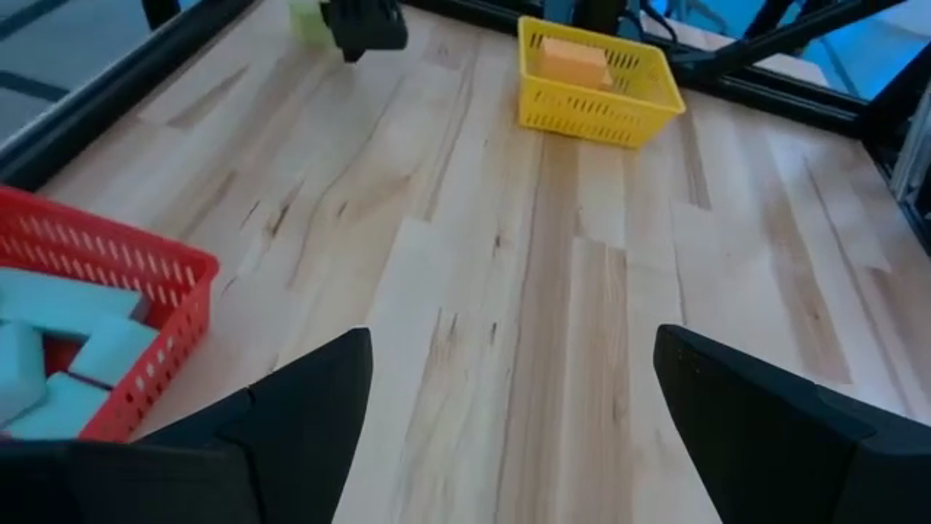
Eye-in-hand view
gripper translation to the orange block seen at [573, 63]: 3 inches to the right, 3 inches up and 15 inches forward.
gripper-frame in-plane fingertip move to the yellow bin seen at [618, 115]: 5 inches to the right and 2 inches up.
remaining gripper advance to the yellow bin: 14 inches.
